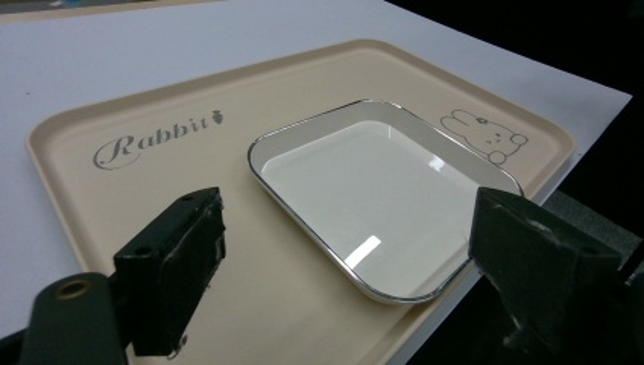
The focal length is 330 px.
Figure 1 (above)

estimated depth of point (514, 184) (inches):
9.9
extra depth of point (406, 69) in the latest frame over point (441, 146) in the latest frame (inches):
4.5
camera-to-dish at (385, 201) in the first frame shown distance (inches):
9.5
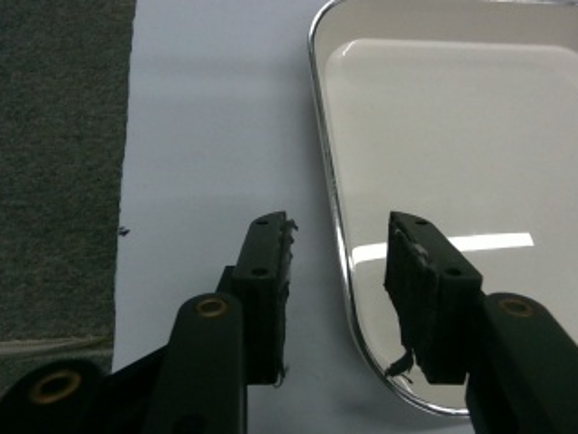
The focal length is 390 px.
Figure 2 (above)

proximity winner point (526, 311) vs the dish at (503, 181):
point (526, 311)
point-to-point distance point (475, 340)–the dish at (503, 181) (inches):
4.4
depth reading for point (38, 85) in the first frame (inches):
11.1
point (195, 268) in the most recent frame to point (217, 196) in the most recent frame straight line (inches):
1.1
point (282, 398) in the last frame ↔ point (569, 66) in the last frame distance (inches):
7.9
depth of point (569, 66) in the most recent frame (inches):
7.3
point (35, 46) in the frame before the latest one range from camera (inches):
12.9
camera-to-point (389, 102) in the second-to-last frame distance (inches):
12.6
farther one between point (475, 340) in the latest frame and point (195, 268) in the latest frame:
point (195, 268) in the latest frame
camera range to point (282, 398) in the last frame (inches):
4.8
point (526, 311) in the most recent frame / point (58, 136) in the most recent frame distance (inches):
38.4
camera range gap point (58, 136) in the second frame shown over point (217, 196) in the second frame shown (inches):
28.0
